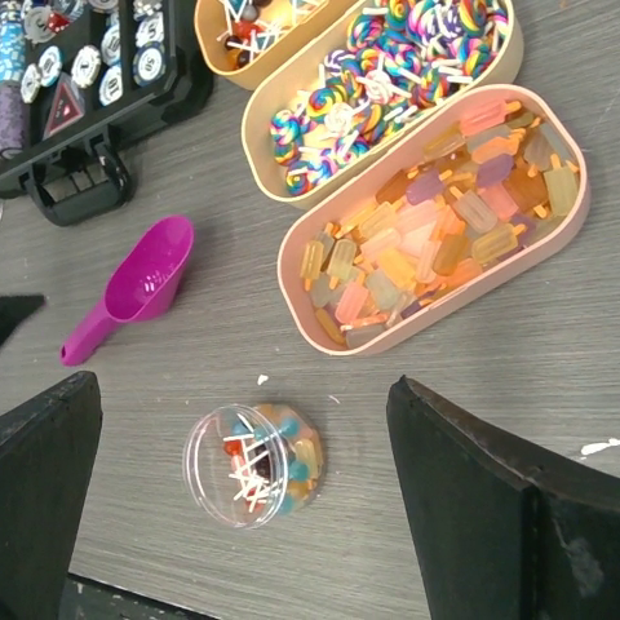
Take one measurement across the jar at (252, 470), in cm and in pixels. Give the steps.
Real size ≈ 8.8 cm
Edge pixels: (252, 407), (252, 527)
Size in the image = 527 - 407 = 120 px
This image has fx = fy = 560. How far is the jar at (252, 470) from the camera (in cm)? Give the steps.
Depth = focal length × real size / size in the image = 560 × 8.8 / 120 = 41.1 cm
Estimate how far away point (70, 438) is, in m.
0.123
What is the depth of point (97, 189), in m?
0.547
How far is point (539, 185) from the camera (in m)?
0.311
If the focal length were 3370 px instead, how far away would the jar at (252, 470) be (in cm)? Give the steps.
Depth = focal length × real size / size in the image = 3370 × 8.8 / 120 = 247.1 cm
